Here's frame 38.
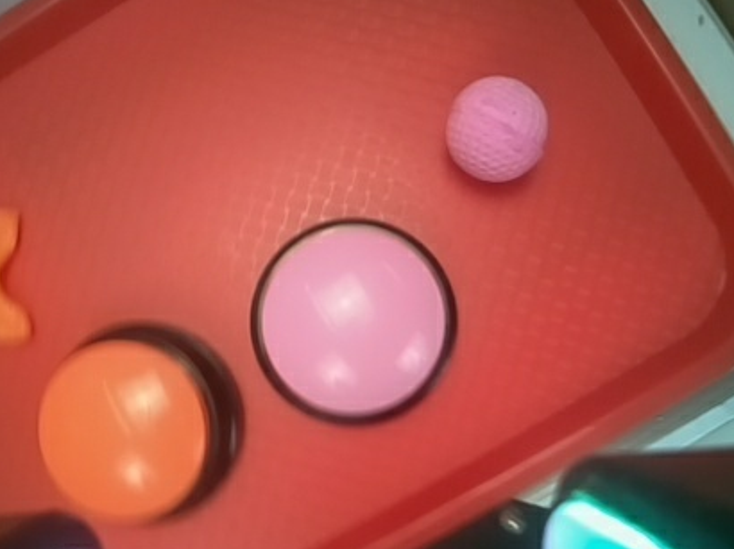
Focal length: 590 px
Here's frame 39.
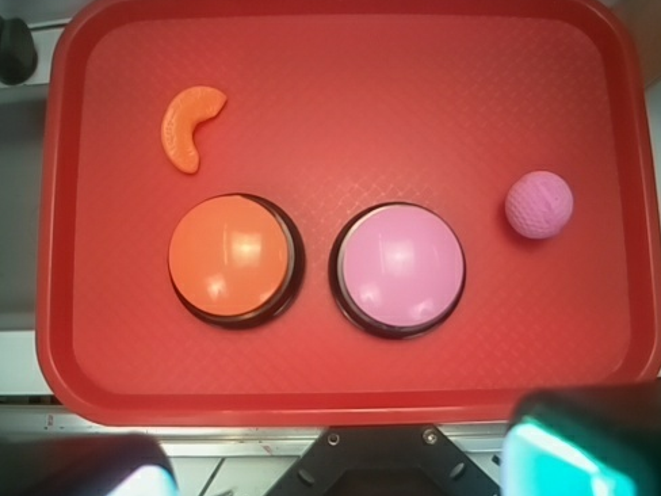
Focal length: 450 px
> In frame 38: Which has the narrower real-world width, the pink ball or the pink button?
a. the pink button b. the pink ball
b
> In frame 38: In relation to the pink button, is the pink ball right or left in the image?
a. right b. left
a
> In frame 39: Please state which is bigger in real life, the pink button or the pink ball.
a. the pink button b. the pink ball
a
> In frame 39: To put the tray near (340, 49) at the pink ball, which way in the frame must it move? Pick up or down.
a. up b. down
b
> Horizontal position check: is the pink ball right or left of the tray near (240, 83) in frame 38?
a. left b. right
b
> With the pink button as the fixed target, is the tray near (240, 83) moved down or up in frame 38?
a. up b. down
b
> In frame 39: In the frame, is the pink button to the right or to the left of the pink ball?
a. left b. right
a
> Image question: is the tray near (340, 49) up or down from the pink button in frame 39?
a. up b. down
a
